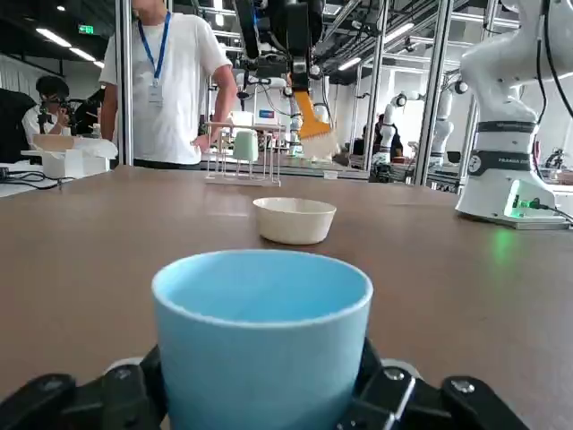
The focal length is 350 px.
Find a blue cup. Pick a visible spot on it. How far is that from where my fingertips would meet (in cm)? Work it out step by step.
Where the fingertips would meet: pixel (269, 332), depth ≈ 15.6 cm
Blue cup: pixel (261, 329), depth ≈ 8.4 cm
Ahead = object depth − fingertip depth = 8.4 − 15.6 = -7.2 cm
Right of the fingertips ≈ 0.2 cm
Down from the fingertips ≈ -2.4 cm
Straight-line distance = √(ahead² + right² + down²) = √((-7.2)² + 0.2² + (-2.4)²) = 7.6 cm
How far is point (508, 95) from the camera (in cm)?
69.3
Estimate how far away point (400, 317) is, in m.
0.284
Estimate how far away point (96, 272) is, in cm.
32.7
